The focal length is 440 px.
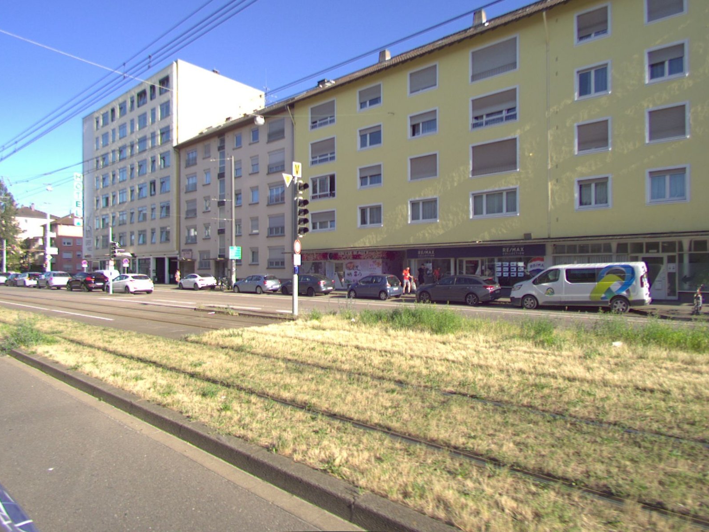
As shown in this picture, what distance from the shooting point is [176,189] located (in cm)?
4897

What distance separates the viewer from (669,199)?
21.0 m

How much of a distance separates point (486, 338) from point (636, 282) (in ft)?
38.9

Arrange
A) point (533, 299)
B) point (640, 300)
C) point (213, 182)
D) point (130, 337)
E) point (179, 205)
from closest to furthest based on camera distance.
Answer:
point (130, 337) → point (640, 300) → point (533, 299) → point (213, 182) → point (179, 205)

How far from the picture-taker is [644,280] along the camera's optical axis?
702 inches

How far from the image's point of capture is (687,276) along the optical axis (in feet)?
67.2

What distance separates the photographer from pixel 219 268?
44.7m

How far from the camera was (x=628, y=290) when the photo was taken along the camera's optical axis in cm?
1804

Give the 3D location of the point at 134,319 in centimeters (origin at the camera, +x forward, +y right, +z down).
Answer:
(1392, -706, 168)

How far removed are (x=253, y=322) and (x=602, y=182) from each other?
751 inches

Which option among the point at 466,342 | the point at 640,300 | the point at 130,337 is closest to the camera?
the point at 466,342

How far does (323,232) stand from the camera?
35.0 m

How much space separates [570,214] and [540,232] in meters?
1.73

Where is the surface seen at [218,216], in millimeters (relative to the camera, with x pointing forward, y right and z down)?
(44247, -13767, -4842)

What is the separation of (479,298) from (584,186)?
27.2ft

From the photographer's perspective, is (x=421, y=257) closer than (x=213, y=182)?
Yes

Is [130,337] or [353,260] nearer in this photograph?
[130,337]

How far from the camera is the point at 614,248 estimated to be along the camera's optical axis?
22371 mm

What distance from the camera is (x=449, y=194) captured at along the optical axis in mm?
27956

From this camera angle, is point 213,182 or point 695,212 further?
point 213,182

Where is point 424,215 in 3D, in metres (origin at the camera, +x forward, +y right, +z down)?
(29.56, 4.63, -3.29)

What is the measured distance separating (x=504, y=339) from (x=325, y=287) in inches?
804

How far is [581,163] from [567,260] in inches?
192
